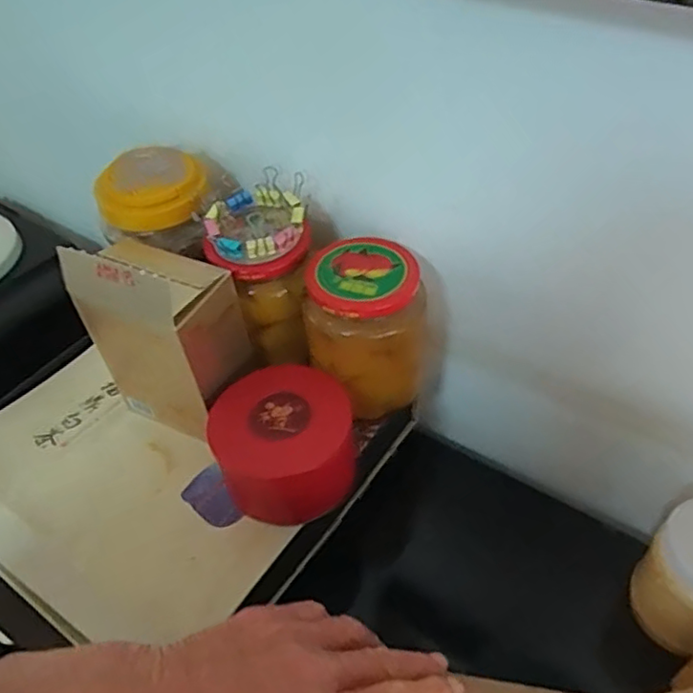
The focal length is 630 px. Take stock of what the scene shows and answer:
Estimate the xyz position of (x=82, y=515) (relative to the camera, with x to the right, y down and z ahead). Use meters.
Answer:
(-0.198, 0.127, 0.488)

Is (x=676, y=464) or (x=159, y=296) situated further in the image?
(x=676, y=464)

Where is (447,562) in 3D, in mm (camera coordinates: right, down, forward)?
(107, 226, 668)

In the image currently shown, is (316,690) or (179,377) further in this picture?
(179,377)

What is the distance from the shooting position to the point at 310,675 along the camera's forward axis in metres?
0.28

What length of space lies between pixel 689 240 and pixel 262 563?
0.38 metres

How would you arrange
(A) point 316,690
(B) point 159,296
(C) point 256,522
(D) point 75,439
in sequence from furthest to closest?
(D) point 75,439
(C) point 256,522
(B) point 159,296
(A) point 316,690

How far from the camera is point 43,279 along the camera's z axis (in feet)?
2.27

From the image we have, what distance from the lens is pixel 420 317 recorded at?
0.47m

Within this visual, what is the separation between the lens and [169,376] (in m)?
0.47

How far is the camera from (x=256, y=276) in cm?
47.4

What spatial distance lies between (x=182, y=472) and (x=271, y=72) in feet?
1.15

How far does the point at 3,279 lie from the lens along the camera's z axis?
0.70 m

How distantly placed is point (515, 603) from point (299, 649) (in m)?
0.39

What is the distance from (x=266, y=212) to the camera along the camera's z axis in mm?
498

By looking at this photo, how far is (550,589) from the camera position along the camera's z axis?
1.960 feet

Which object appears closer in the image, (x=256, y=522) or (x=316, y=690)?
(x=316, y=690)

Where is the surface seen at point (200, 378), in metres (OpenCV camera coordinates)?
(-0.106, 0.023, 0.467)

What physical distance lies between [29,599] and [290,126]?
479 mm

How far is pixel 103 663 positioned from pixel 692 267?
43.4 cm

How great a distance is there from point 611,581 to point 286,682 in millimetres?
390

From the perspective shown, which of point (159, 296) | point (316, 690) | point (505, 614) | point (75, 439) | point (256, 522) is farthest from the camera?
point (505, 614)

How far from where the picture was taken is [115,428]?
1.769 ft
